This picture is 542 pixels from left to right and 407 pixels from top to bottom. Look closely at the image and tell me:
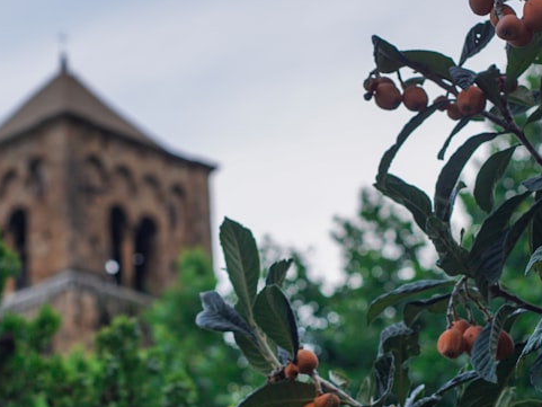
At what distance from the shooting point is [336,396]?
9.65ft

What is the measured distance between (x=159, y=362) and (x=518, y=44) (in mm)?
8059

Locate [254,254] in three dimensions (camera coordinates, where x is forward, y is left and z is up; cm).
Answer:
(300, 4, -12)

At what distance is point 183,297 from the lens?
2505 centimetres

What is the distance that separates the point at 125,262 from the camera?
32.9 meters

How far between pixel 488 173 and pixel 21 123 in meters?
32.1

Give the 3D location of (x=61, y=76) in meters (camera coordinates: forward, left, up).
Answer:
(36.24, 5.95, 3.61)

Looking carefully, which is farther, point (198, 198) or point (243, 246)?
point (198, 198)

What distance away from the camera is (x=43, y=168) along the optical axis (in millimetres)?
32601

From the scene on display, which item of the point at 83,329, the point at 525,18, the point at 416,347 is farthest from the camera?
the point at 83,329

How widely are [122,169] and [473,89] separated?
3080cm

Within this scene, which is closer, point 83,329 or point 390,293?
point 390,293

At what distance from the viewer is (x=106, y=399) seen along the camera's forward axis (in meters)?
9.58

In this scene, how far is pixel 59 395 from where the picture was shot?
31.4 ft

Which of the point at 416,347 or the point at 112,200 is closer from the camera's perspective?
the point at 416,347

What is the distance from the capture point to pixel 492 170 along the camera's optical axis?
10.2 feet

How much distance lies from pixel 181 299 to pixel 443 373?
7.86 metres

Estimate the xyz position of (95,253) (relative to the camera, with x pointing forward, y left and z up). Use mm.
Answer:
(31577, 4379, -1236)

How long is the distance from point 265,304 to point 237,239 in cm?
18

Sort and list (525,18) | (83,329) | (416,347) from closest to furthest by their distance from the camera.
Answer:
(525,18), (416,347), (83,329)

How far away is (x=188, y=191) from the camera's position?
114 feet

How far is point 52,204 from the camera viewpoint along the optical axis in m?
31.8

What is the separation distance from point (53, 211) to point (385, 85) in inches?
1160
